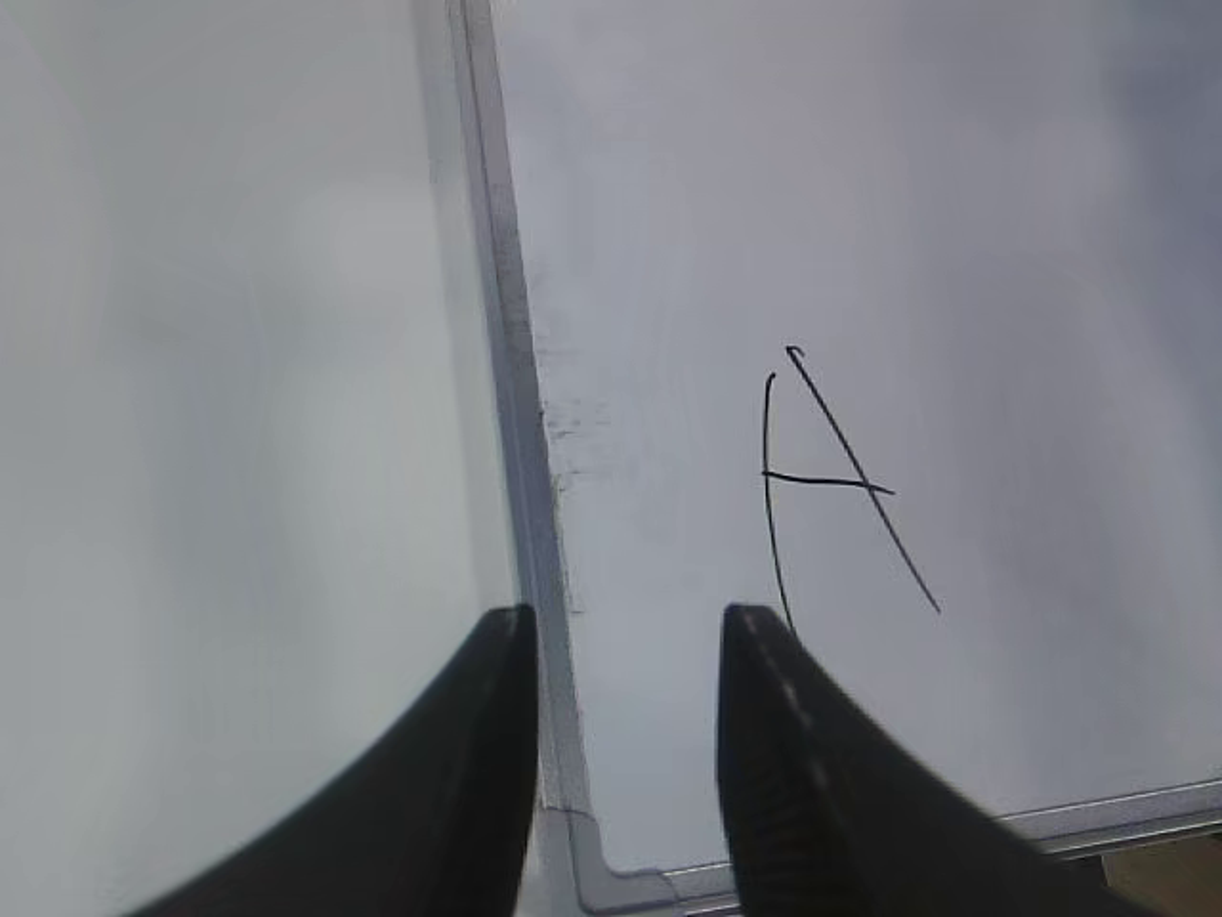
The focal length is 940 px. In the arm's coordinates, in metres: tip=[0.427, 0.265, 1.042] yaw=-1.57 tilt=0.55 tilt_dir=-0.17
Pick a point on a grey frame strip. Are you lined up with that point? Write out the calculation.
Grey frame strip: pixel (1079, 830)
Going straight down, the gripper lands at: (554, 630)
Error right in the image ≈ 0.195 m
Error up in the image ≈ -0.070 m
Image right, in the arm's axes = (cos(yaw), sin(yaw)) = (cos(-1.57), sin(-1.57)) = (0.001, -1.000)
Image up, in the arm's axes = (-sin(yaw), cos(yaw)) = (1.000, 0.001)
Move = error right · image right + error up · image up = 0.195 · (0.001, -1.000) + (-0.070) · (1.000, 0.001) = (-0.070, -0.195) m
New position = tip + move = (0.427, 0.265) + (-0.070, -0.195) = (0.357, 0.070) m
Length of the move = √((-0.070)² + (-0.195)²) = 0.207 m
Lined up (within 0.02 m)? 0.207 ≥ 0.02, so no
